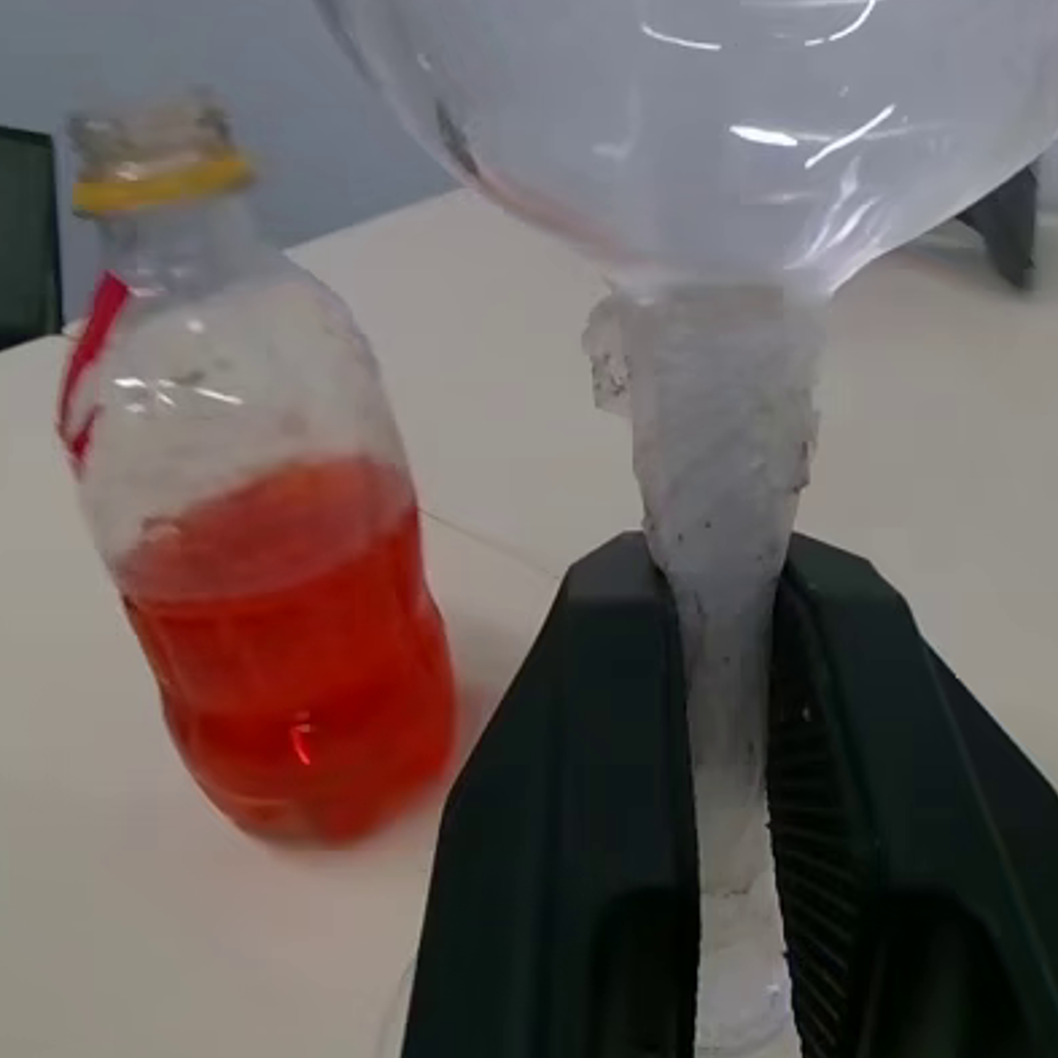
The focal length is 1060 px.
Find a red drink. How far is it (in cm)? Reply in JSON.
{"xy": [278, 604], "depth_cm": 20.7}
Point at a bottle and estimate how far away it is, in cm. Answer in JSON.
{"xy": [230, 437], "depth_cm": 19.4}
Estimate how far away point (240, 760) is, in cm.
22.1
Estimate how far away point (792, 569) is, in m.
0.080
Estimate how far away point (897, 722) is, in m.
0.066
